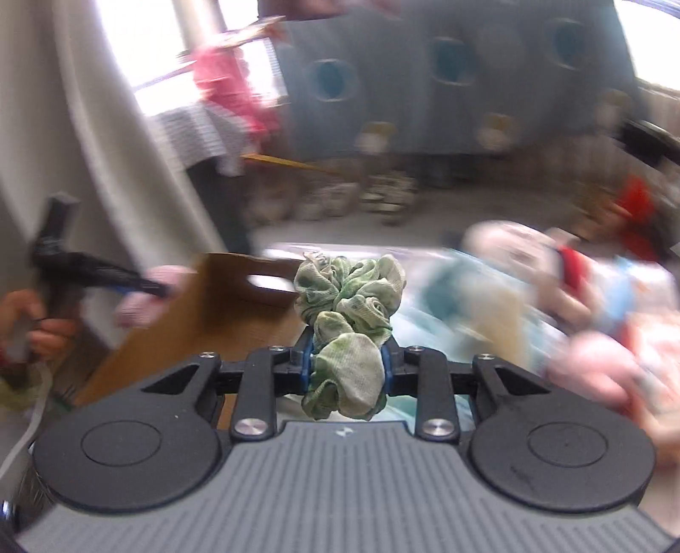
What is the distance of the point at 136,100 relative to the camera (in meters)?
0.758

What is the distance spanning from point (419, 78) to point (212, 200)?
40.56 inches

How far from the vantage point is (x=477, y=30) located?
0.916 metres

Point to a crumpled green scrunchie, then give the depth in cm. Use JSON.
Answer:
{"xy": [348, 297], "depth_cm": 13.0}

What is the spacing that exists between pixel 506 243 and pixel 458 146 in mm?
1123

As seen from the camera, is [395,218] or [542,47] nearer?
[542,47]

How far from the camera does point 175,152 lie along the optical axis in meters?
1.089

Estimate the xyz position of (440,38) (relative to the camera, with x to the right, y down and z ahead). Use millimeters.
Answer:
(396, -921, 1012)

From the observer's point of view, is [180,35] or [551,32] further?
[180,35]

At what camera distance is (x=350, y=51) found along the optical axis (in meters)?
1.232

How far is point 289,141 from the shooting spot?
5.579ft

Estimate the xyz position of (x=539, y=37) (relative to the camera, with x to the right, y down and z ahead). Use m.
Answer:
(0.746, -0.867, 0.803)

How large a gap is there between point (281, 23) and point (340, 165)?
89.2 cm

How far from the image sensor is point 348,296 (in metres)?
0.131

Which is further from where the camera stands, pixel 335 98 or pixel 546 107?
pixel 335 98

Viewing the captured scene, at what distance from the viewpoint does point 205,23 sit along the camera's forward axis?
5.377 ft

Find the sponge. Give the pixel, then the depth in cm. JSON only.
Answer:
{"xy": [136, 306], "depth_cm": 34.6}

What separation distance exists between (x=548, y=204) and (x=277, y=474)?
1.506m

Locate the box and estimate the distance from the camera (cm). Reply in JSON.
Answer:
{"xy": [221, 306], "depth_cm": 59.8}

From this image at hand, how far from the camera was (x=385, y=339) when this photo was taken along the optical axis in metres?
0.117
